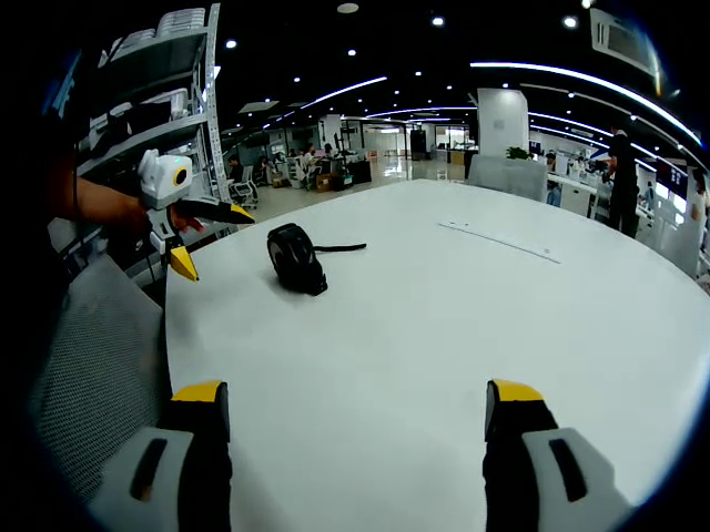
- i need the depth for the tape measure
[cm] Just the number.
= 30.3
